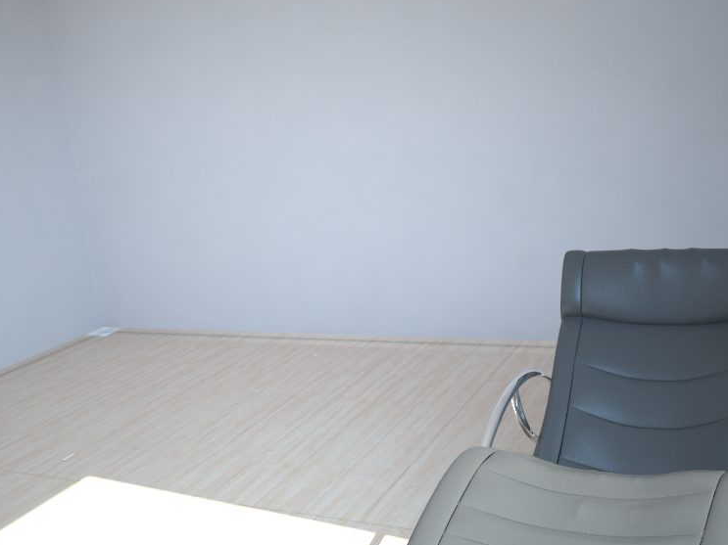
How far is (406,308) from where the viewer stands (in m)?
5.72

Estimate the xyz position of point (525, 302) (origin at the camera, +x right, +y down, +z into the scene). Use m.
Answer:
(0.99, 0.19, 5.37)

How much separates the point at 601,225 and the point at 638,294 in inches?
74.2

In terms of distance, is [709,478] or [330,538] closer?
[709,478]

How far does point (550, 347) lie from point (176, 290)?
2813 millimetres

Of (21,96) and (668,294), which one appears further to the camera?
(21,96)

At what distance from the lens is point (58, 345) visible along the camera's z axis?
6469 millimetres

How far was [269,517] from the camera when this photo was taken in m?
3.54

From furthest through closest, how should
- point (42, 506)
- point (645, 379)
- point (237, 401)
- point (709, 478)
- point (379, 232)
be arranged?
1. point (379, 232)
2. point (237, 401)
3. point (42, 506)
4. point (645, 379)
5. point (709, 478)

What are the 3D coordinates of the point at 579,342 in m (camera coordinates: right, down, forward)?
(0.79, 0.26, 3.22)

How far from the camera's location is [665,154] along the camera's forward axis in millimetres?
4834

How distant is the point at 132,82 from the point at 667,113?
3665mm

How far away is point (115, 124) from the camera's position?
21.0 ft

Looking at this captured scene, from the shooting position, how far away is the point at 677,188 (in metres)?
4.85

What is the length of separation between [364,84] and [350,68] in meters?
0.14

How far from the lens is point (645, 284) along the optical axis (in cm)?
325

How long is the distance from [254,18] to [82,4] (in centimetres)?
148

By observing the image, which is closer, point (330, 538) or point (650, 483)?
point (650, 483)

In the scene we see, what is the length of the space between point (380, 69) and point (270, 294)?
177cm

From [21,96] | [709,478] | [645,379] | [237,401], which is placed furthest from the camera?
[21,96]

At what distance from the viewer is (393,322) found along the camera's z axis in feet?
19.0

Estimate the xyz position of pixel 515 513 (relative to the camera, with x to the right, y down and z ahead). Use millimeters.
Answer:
(341, 543, 1978)

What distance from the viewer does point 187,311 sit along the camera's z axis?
21.4ft
